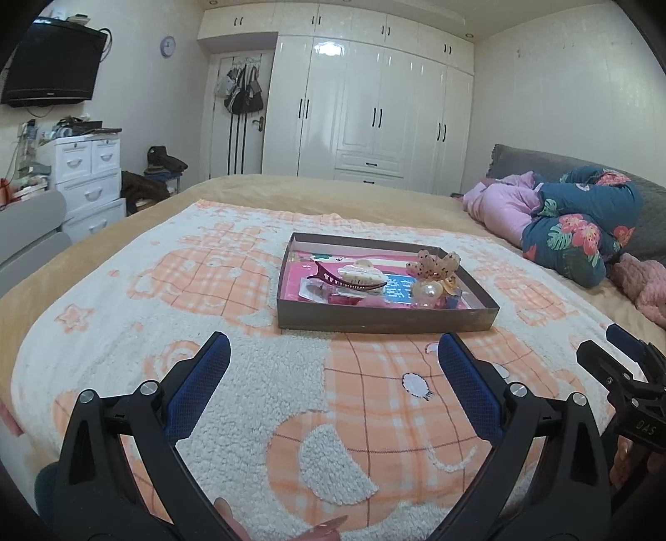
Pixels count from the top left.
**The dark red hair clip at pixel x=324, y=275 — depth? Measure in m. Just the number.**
0.343

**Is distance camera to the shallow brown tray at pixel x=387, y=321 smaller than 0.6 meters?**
Yes

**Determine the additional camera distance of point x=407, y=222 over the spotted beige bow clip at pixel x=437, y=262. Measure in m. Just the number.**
0.449

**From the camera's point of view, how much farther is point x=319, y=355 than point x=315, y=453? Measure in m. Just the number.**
0.097

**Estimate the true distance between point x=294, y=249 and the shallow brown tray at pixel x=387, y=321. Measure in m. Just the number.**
0.254

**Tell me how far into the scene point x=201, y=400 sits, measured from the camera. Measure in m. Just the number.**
0.073

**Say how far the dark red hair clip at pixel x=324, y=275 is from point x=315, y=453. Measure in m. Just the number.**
0.229

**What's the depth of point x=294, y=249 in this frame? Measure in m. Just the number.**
0.479

